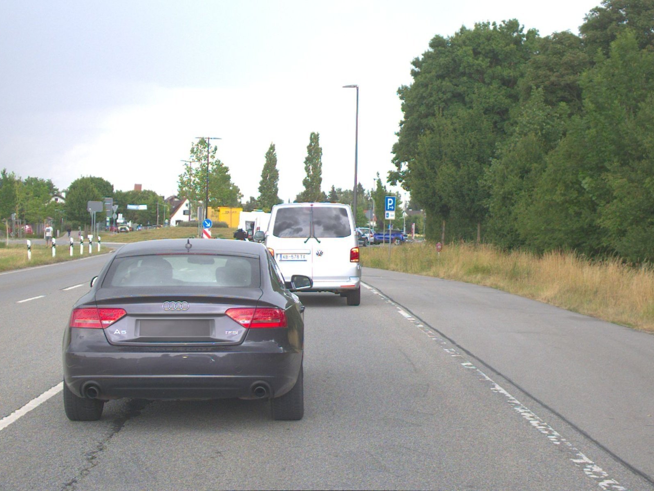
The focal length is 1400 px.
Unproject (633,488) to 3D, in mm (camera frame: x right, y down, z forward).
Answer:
(1799, 1413, 8237)

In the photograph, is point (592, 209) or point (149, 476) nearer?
point (149, 476)

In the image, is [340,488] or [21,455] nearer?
[340,488]

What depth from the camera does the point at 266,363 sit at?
384 inches

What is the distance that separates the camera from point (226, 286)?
10126 millimetres

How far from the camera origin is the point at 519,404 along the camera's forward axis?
1208 centimetres

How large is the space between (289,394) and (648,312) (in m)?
17.7

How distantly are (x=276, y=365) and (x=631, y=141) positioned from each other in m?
35.0

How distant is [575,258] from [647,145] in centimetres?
523

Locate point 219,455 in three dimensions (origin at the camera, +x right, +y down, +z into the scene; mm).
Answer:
(-710, 1380, 9269)

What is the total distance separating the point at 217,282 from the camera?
401 inches

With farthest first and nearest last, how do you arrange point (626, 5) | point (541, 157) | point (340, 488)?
point (626, 5) > point (541, 157) > point (340, 488)

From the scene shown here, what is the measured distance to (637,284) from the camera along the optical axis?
2933 cm

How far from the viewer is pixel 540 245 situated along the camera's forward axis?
48065 mm

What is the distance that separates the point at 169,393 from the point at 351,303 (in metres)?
18.0

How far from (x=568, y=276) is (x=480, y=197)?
29351mm

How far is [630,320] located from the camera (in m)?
25.9

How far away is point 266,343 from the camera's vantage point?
9790 millimetres

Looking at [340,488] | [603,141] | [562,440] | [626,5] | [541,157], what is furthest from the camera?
[626,5]

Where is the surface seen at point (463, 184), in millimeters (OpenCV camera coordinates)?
(6209, -2763, 63753)

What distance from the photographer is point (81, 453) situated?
941 cm

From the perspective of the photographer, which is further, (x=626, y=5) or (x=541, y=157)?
(x=626, y=5)

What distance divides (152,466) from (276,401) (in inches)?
52.6
